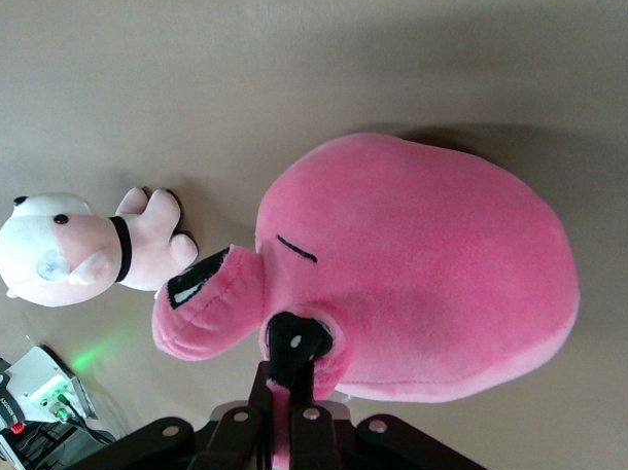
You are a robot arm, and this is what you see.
Tell me how far into the scene pixel (444, 367) sits, measured from the camera. No need to be exact.
18 cm.

What's the distance from my viewpoint to pixel (0, 333)? No need to be exact.
123 cm.

Now find how far pixel (253, 35) is from pixel (555, 303). No need to be exact.
28 cm.

